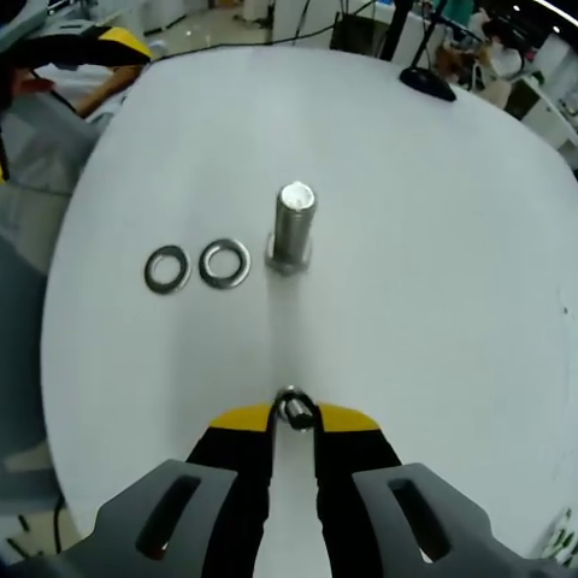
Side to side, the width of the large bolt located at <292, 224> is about 0.018 meters.
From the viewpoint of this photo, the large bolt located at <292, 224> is 0.118 meters away.
